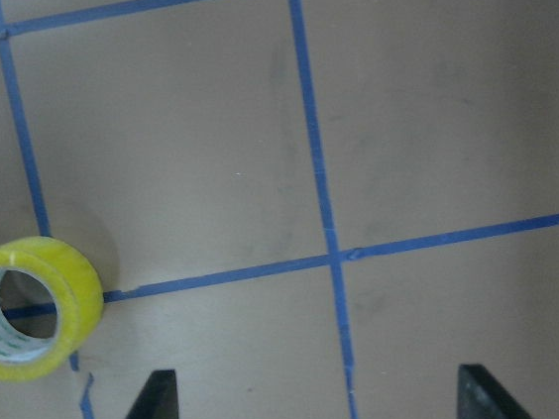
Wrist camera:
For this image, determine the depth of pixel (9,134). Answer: 0.39 m
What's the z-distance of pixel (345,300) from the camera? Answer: 0.41 m
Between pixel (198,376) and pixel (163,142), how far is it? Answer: 0.21 m
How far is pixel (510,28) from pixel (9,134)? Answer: 0.43 m
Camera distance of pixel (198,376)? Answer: 0.42 m
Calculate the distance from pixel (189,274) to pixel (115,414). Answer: 0.15 m
